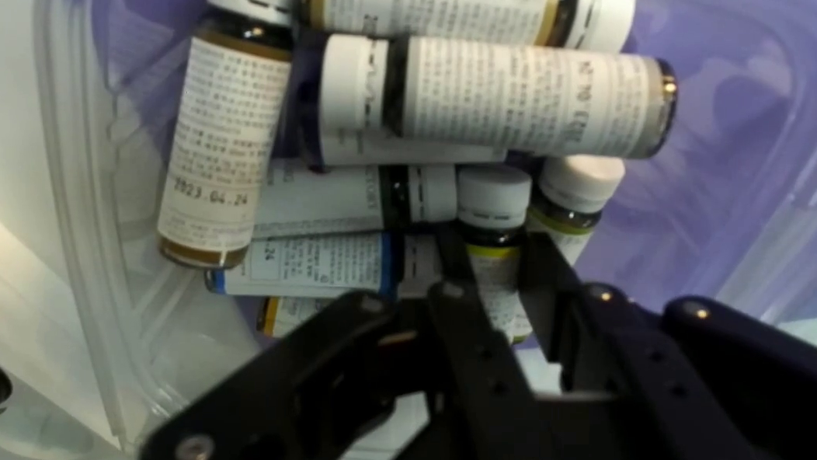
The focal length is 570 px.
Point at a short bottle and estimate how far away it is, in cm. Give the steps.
Location: (578, 183)
Opposite edges: (537, 180), (601, 215)
Apparent size = √((601 − 537)² + (215 − 180)²) = 73 px
Physical size ≈ 2.0 cm
Distance from the camera = focal length × physical size / apparent size = 570 × 2.0 / 73 = 15.6 cm
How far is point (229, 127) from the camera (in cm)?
12.8
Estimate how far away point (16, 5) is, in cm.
15.1
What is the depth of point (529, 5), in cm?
12.3
